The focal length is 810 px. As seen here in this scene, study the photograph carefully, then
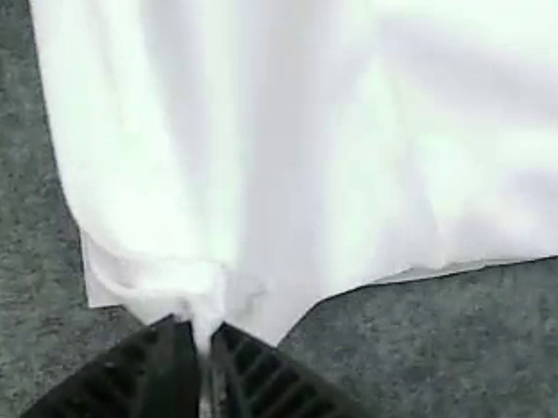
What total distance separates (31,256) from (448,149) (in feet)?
0.341

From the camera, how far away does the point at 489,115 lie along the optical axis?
196mm

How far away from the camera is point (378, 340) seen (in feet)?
0.719

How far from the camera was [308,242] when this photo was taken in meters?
0.190

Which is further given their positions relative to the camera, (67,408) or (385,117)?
(385,117)

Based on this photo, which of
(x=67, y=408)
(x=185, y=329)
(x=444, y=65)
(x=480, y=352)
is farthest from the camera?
(x=480, y=352)

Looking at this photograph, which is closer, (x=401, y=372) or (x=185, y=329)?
(x=185, y=329)

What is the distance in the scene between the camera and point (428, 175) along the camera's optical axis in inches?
7.77

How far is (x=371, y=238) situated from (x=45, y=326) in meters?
0.084

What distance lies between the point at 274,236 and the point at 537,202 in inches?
2.63

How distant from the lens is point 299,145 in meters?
0.185

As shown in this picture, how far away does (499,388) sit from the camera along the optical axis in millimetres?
230

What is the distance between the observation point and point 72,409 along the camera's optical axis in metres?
0.106

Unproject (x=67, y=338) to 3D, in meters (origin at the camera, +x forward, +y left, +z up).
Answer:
(0.203, 0.054, -0.033)

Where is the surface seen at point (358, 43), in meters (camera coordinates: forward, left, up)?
(0.187, -0.018, 0.038)

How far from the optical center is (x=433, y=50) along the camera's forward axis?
190 millimetres

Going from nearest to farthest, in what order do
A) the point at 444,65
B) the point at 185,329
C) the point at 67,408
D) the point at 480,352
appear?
the point at 67,408 < the point at 185,329 < the point at 444,65 < the point at 480,352

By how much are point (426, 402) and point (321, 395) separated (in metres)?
0.125

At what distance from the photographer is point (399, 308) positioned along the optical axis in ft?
0.715

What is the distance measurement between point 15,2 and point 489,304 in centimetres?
14.2

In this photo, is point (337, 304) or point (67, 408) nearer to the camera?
point (67, 408)

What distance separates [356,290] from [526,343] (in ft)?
0.174

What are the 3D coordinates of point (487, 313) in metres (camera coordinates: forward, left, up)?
(0.223, -0.057, -0.029)
